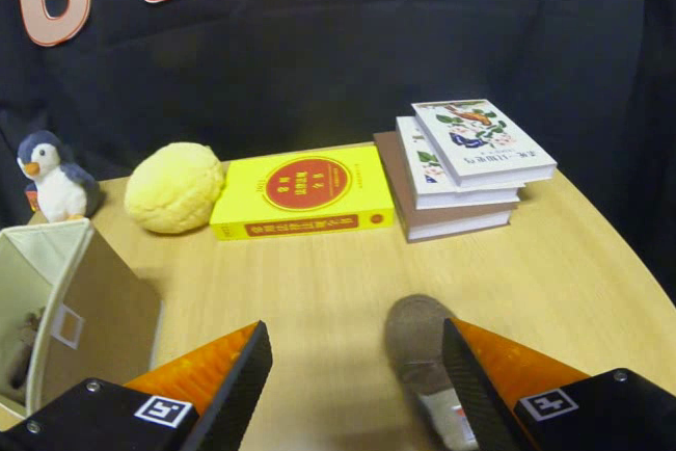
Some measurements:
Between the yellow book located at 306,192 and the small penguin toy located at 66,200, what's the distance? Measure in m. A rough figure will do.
0.46 m
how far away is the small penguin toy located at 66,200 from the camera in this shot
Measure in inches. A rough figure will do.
18 in
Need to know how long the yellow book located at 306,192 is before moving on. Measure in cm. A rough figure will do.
25 cm
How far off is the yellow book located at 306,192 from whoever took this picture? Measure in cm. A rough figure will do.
48 cm
